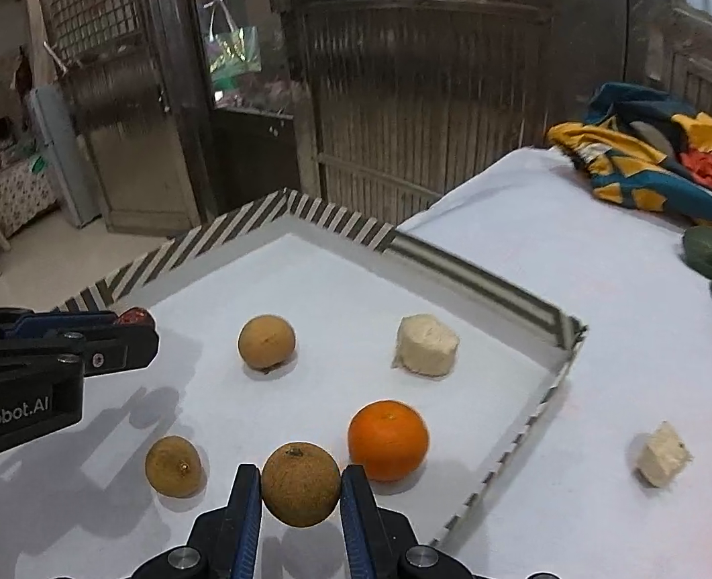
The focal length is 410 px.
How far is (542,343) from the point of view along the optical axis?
7.94 inches

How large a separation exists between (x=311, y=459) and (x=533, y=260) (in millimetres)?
249

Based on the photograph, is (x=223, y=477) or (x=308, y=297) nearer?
(x=223, y=477)

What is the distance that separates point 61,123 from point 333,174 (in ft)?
6.298

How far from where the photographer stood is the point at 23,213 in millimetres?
2341

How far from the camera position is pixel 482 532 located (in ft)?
0.447

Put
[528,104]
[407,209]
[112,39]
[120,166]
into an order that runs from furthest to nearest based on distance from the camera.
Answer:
1. [120,166]
2. [112,39]
3. [407,209]
4. [528,104]

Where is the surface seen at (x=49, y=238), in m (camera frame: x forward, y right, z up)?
(2.231, -2.019, 0.455)

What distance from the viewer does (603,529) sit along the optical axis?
0.133 meters

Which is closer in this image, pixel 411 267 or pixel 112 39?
pixel 411 267

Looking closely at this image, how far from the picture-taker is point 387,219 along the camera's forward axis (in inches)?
41.62

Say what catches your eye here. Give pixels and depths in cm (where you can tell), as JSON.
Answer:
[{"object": "patterned cloth", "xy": [659, 166]}, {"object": "round brown longan", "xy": [302, 483], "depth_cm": 10.0}, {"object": "orange", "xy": [388, 440], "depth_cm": 14.3}, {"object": "white desk", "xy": [582, 308], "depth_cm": 25.0}]

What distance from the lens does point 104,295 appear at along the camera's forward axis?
21.7 centimetres

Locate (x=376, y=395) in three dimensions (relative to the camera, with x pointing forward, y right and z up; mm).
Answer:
(190, 10, -50)

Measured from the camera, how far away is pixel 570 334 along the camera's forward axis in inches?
7.38

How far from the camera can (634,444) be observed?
0.166 meters

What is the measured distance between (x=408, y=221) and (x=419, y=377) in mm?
224

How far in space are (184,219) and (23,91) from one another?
357.1 cm
